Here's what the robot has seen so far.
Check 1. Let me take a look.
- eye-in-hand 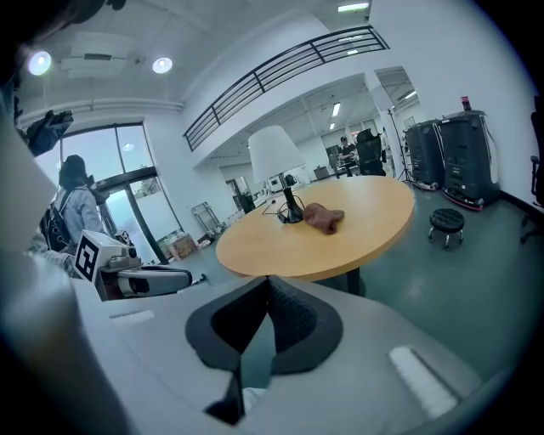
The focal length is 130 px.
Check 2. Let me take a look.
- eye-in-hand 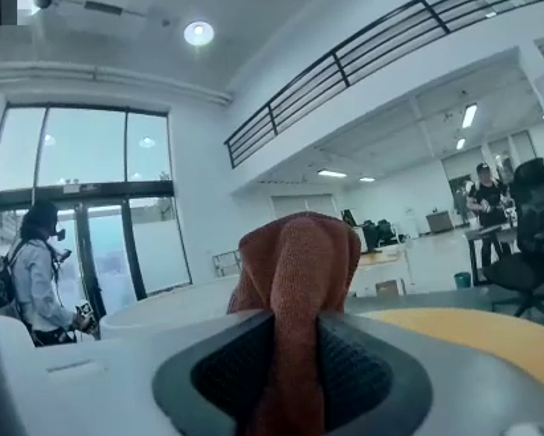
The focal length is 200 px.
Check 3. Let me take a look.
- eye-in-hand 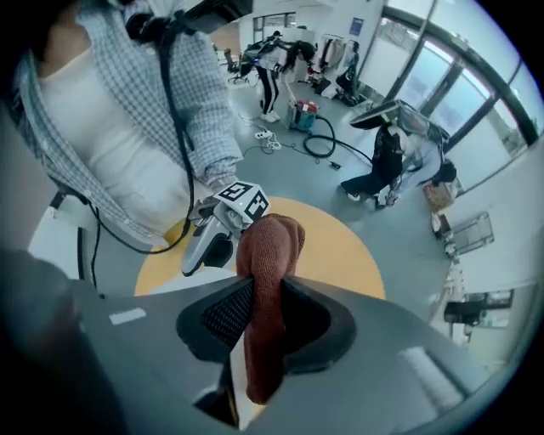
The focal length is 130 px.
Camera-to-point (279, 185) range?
54.8 inches.
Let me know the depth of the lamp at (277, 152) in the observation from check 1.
14.9 inches.
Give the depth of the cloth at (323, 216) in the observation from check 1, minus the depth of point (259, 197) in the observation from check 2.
-172.3 inches.
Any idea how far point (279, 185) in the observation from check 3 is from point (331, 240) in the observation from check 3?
41.0 inches.
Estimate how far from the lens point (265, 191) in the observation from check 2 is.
191.4 inches.
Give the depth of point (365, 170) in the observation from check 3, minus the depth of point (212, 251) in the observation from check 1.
-41.7 inches.
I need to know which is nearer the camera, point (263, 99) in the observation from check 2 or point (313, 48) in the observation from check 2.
Point (313, 48) in the observation from check 2.
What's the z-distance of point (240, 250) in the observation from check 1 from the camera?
17.1 inches.
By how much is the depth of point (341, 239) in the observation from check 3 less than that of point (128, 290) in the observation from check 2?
98.4 inches.
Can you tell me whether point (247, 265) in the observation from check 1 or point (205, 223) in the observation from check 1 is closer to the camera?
Point (247, 265) in the observation from check 1.
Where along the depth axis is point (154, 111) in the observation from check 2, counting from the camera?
151.5 inches.
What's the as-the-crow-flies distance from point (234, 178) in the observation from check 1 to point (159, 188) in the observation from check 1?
114.9 inches.
